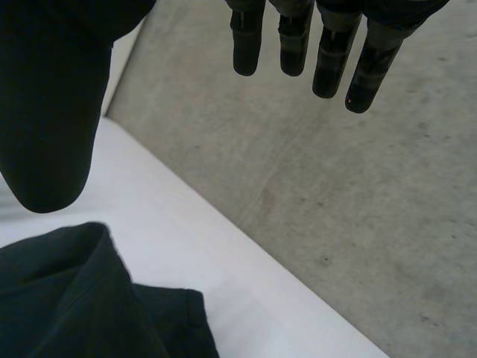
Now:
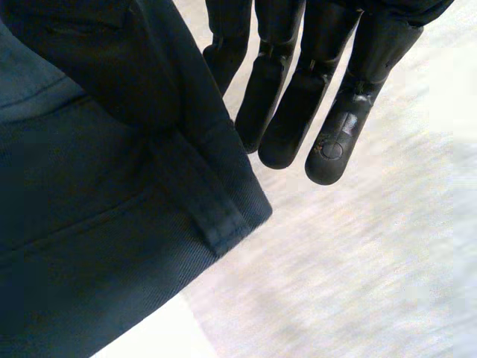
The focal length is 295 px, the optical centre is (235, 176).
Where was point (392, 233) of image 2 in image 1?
out of view
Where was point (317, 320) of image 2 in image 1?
[453, 281]
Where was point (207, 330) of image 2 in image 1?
[350, 318]
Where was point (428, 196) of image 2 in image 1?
out of view
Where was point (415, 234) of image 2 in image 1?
out of view
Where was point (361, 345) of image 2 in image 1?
out of view
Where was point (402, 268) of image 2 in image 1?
out of view
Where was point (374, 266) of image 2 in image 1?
out of view
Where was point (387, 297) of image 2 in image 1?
out of view
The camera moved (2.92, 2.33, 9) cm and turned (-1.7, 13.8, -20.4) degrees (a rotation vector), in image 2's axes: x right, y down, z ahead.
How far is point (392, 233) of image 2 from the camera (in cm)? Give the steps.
Same point in image 1: out of view, so can't triangulate
Depth by eye ≈ 48.8 cm
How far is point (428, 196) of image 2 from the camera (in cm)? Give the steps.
Same point in image 1: out of view, so can't triangulate
Depth by eye ≈ 47.8 cm
